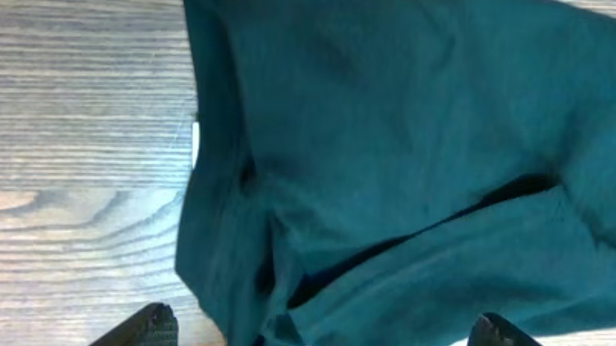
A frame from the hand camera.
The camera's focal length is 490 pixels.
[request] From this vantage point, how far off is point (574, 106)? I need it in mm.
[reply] The depth is 236 mm.
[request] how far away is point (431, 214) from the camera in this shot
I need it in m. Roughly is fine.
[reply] It's roughly 0.26 m from the lens.
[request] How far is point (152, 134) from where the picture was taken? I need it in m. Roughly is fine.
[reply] Maybe 0.24 m.
